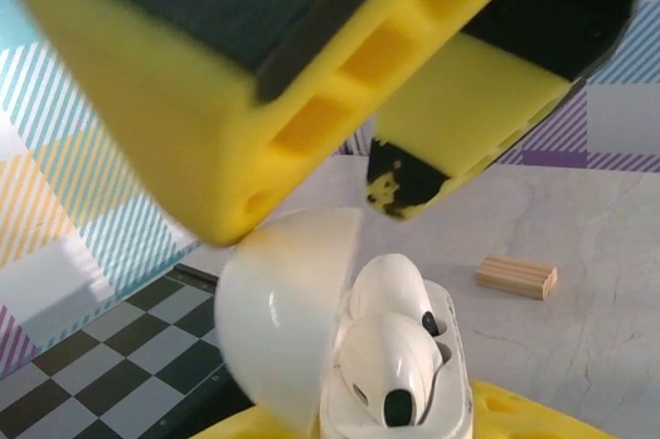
Which side of the image centre has room free of the small wooden block seen at (515, 277), left or right? left
Sharing only one half of the picture, right or left, which half would mostly show the small wooden block seen at (515, 277)? right
